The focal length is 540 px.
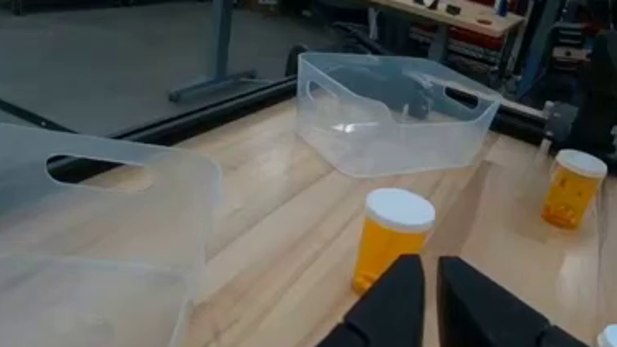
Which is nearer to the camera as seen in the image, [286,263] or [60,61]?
[286,263]

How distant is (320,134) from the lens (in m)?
0.544

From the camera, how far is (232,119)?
0.583 metres

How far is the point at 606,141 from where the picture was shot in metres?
0.640

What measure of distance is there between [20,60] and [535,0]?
2.524m

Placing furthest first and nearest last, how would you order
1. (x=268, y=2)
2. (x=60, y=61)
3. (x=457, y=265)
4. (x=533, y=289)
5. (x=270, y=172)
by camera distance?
(x=268, y=2) → (x=60, y=61) → (x=270, y=172) → (x=533, y=289) → (x=457, y=265)

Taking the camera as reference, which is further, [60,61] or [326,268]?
[60,61]

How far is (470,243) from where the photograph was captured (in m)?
0.433

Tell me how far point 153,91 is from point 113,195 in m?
2.560

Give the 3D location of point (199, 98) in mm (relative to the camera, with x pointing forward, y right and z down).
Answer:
(2852, -543, -381)

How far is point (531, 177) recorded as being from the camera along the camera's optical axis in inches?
22.97

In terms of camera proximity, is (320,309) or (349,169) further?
(349,169)

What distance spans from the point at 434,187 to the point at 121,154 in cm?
30.5

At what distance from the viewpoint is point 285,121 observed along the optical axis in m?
0.605

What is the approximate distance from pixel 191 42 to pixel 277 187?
11.611 feet

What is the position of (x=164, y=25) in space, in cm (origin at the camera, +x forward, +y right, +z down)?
(407.3, -101.5, -106.2)

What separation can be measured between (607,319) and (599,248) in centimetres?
11.3

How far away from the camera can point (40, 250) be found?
1.133 feet

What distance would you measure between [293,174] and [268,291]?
6.70 inches

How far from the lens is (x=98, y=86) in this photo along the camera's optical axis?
9.186ft

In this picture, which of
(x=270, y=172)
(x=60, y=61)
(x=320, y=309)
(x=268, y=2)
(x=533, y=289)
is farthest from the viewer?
(x=268, y=2)

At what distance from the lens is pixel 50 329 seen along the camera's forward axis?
0.950ft

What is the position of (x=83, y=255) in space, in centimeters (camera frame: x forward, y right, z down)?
(34.6, -13.5, 5.0)
